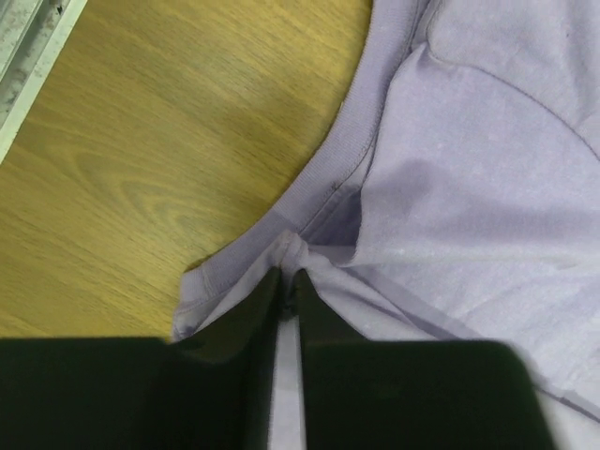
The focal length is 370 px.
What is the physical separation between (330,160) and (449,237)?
0.206 ft

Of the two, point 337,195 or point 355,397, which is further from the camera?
point 337,195

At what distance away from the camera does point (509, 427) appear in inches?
1.13

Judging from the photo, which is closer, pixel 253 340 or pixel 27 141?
pixel 253 340

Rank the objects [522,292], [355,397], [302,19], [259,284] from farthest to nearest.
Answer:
[522,292] → [302,19] → [259,284] → [355,397]

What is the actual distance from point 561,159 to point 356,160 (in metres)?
0.099

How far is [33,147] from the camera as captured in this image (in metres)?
0.159

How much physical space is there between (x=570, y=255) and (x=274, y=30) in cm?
17.5

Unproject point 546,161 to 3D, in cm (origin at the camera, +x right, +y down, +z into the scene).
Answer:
(11.6, -3.2, 17.3)

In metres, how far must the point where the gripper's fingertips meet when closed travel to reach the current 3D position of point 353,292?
0.040

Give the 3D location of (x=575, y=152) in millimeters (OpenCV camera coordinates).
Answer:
(129, -36, 171)

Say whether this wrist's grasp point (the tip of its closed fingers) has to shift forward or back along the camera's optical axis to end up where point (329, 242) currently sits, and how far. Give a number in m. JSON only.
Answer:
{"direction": "forward", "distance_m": 0.027}

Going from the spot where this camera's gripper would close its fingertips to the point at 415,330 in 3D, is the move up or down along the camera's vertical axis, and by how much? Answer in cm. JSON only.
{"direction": "down", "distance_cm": 3.3}

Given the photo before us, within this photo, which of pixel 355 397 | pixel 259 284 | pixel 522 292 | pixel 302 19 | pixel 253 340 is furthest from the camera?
pixel 522 292

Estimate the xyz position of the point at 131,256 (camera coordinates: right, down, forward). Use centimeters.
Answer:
(-8.2, 1.3, 17.6)

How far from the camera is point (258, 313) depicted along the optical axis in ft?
0.314

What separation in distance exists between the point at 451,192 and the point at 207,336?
0.132 meters

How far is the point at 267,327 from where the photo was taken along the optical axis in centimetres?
8.6

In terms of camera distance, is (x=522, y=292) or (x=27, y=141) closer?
(x=27, y=141)

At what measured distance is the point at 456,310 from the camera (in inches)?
7.67

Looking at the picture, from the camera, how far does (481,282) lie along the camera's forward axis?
0.191 metres

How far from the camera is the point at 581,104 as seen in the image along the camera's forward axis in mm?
163

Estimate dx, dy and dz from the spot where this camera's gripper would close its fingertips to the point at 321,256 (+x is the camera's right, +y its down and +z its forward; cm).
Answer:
(1.5, -0.7, 1.4)

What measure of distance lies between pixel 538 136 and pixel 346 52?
0.098m

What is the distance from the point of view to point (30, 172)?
0.162 metres

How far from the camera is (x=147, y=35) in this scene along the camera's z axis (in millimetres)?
151

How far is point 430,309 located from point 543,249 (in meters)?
0.061
